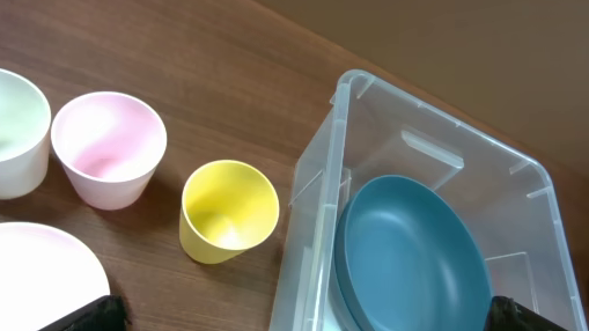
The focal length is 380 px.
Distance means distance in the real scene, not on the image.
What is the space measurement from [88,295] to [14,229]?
2.66 inches

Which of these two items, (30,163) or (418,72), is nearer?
(30,163)

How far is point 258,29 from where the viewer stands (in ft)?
1.742

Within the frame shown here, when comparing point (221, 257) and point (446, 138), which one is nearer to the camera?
point (221, 257)

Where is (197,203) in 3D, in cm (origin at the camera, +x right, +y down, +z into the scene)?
(-8.8, 3.4, 34.3)

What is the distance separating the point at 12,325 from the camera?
26.7 cm

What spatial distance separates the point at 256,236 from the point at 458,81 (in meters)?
0.459

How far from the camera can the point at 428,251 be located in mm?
418

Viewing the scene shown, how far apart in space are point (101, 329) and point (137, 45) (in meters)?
0.410

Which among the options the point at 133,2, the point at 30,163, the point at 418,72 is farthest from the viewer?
the point at 418,72

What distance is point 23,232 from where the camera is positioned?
0.263m

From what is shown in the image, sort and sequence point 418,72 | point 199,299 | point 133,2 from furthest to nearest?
point 418,72 > point 133,2 > point 199,299

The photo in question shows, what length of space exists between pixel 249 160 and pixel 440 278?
251 millimetres

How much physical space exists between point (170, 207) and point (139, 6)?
0.261m

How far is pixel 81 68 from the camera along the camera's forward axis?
0.391 metres

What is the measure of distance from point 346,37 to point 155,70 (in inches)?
11.42

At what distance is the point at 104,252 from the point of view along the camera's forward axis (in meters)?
0.317

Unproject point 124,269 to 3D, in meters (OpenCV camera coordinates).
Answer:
(-0.143, 0.087, 0.317)

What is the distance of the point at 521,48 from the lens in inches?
21.11

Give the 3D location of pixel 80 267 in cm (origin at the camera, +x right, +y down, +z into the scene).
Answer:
(-15.6, 7.5, 27.6)

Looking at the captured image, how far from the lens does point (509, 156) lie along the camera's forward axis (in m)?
0.406

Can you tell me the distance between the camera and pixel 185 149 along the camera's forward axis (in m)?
0.395

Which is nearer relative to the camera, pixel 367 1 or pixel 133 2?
pixel 133 2
